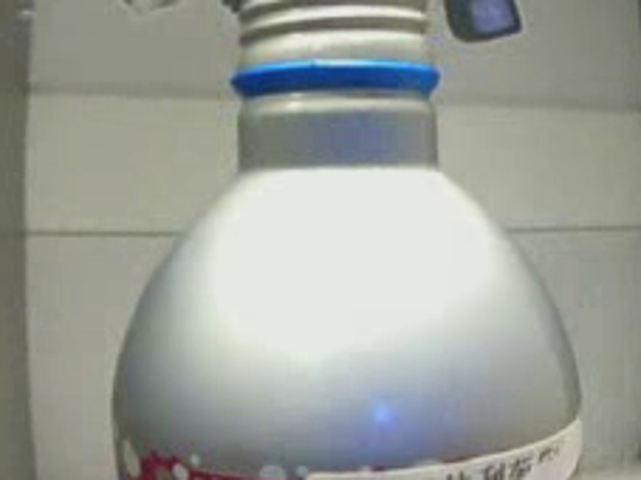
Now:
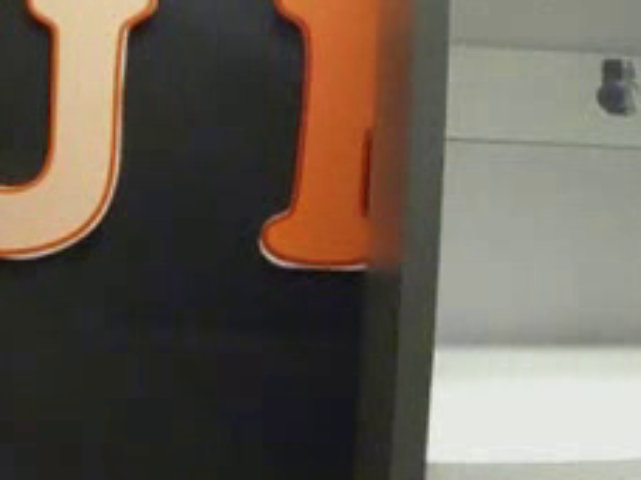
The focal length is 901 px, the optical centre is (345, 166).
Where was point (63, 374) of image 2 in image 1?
out of view
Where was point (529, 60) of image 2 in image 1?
[224, 109]
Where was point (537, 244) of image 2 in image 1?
hidden
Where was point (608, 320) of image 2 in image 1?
hidden
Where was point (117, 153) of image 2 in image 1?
out of view
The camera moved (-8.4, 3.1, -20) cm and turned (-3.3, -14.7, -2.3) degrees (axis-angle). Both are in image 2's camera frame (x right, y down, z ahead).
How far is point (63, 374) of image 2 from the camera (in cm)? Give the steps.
Match in image 1: out of view, so can't triangulate
Depth ≈ 81.3 cm
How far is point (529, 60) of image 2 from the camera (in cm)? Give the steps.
Match in image 1: (224, 109)
Lens distortion: too large to triangulate
Depth ≈ 65.5 cm
